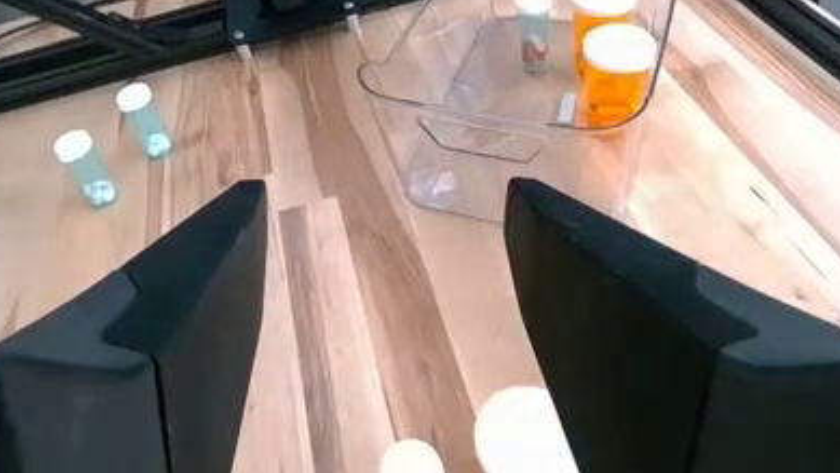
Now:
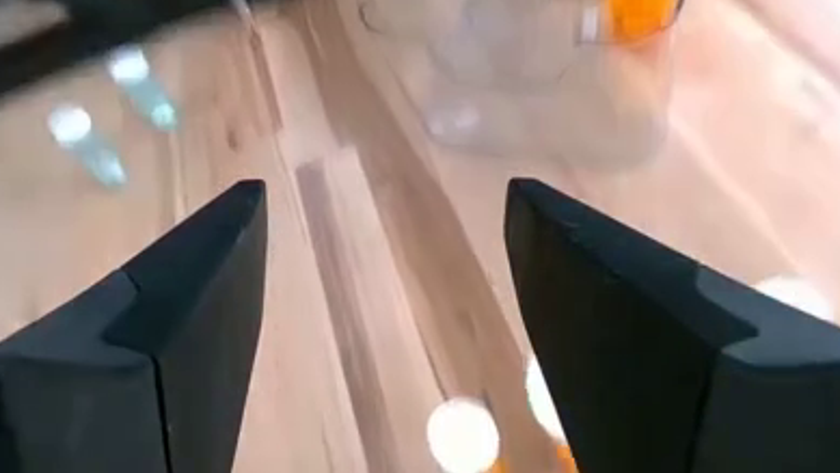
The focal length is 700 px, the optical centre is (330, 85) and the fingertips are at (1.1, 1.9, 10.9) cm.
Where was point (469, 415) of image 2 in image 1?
[420, 455]
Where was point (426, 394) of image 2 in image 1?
[381, 435]
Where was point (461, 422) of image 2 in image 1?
[412, 460]
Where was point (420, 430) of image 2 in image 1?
[372, 468]
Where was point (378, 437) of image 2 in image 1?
[332, 472]
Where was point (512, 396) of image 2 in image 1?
[461, 442]
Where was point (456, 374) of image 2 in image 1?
[411, 420]
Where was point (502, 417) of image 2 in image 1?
[449, 461]
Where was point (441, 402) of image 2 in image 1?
[394, 443]
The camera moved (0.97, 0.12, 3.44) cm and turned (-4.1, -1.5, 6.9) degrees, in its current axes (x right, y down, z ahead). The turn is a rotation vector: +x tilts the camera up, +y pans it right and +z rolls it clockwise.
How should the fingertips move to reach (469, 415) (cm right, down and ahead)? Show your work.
Same point in image 1: (420, 455)
Lens distortion: small
With the camera's turn undone = (420, 455) rotated by (4.1, 1.5, -6.9) degrees = (475, 381)
Disparity in y = 381 - 415 = -34 px
Pixels from centre = 381 - 85 = 296 px
Depth = (focal length * move down - pixels from centre * move ahead) / disparity = (700 * 0.12 - 296 * 3.44) / (-34) = (84 - 1018.24) / (-34) = -934.24 / (-34) = 27.5 cm
Right of the camera = (x - centre x) * depth / focal length = (469 - 330) * 27.5 / 700 = 5.5 cm
Down from the camera = (y - centre y) * depth / focal length = (415 - 85) * 27.5 / 700 = 13.0 cm
From the fingertips = (right, down, depth) - fingertips = (5.5, 13.0, 27.5) - (1.1, 1.9, 10.9) = (4.4, 11.1, 16.6) cm
If I closed now, would that point be between the fingertips? no
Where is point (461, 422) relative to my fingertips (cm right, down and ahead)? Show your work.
Same point in image 1: (412, 460)
Lens distortion: small
With the camera's turn undone = (412, 460) rotated by (4.1, 1.5, -6.9) degrees = (468, 386)
Disparity in y = 386 - 422 = -36 px
Pixels from centre = 386 - 85 = 301 px
Depth = (focal length * move down - pixels from centre * move ahead) / disparity = (700 * 0.12 - 301 * 3.44) / (-36) = (84 - 1035.44) / (-36) = -951.44 / (-36) = 26.4 cm
Right of the camera = (x - centre x) * depth / focal length = (461 - 330) * 26.4 / 700 = 4.9 cm
Down from the camera = (y - centre y) * depth / focal length = (422 - 85) * 26.4 / 700 = 12.7 cm
From the fingertips = (right, down, depth) - fingertips = (4.9, 12.7, 26.4) - (1.1, 1.9, 10.9) = (3.8, 10.8, 15.5) cm
If I closed now, would that point be between the fingertips? no
